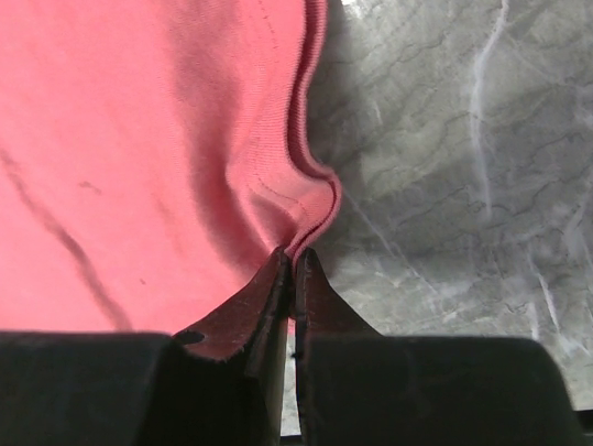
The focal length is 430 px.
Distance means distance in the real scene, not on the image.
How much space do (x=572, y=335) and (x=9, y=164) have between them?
25.0cm

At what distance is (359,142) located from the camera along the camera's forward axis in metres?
0.129

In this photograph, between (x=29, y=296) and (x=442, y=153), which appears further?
(x=29, y=296)

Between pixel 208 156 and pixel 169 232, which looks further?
pixel 169 232

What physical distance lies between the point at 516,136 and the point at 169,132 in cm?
11.2

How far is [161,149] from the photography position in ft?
0.531

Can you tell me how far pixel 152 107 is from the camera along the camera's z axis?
0.504 ft

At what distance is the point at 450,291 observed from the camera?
0.142 m

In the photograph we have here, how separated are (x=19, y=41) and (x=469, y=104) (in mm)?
171

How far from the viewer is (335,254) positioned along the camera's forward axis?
0.156 meters

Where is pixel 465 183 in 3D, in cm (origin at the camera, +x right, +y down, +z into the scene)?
(4.8, -1.1, 12.0)

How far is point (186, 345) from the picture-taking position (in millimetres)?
71

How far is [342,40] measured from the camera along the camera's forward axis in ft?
0.377

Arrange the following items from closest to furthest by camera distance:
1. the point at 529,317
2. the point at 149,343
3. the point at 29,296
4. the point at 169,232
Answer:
the point at 149,343 < the point at 529,317 < the point at 169,232 < the point at 29,296

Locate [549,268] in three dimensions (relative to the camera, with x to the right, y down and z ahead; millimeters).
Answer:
(73, 13, 122)

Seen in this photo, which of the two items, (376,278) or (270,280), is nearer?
(270,280)

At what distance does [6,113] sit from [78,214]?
55 mm

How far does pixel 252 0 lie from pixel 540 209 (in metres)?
0.098

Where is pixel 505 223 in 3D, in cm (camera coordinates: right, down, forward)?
(6.0, 0.0, 12.1)

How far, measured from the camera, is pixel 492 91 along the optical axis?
0.105 meters

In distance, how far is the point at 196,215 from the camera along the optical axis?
0.167 metres

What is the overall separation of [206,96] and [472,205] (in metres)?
0.090

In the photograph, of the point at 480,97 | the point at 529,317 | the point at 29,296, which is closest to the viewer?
the point at 480,97
